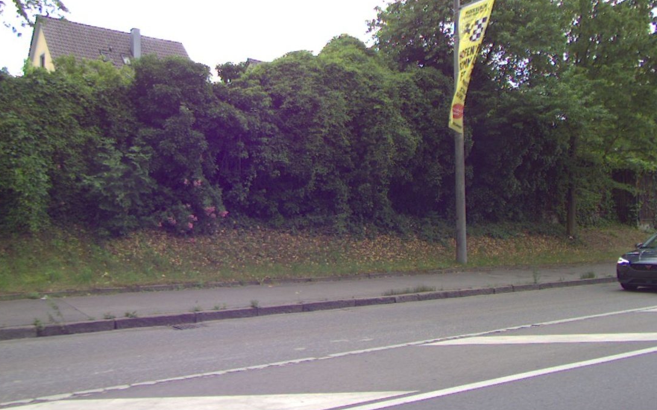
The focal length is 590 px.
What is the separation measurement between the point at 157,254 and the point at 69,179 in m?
2.68

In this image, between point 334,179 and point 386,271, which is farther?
point 334,179

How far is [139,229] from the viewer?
1356 cm

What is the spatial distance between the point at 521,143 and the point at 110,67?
14.3m

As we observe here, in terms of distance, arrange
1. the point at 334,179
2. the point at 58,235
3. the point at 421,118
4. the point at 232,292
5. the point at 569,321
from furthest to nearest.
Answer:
the point at 421,118, the point at 334,179, the point at 58,235, the point at 232,292, the point at 569,321

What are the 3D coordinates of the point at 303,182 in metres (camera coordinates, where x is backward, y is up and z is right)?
(-16.63, 0.61, -0.73)

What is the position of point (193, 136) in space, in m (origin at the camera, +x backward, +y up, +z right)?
(-13.71, 1.57, -3.20)

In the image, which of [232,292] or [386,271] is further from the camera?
[386,271]

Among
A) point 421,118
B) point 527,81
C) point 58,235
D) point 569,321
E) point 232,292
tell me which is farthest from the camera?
point 527,81

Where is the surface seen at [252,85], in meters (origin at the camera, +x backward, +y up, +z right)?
(-15.26, 2.98, -1.97)

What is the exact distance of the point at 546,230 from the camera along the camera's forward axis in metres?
25.3

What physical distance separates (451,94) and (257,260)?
7.59 m

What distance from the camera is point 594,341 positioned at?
7742 millimetres

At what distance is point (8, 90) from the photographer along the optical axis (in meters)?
12.1

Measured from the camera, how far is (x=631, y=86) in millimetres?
24695

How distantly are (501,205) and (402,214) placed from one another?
6.63 m

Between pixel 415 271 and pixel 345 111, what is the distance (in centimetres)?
470

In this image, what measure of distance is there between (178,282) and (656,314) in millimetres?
8238

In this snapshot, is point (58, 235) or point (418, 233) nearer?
point (58, 235)

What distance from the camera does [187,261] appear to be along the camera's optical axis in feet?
43.2

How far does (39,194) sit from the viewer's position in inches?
491

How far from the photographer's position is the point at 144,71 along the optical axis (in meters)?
13.6

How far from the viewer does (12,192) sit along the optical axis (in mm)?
11526
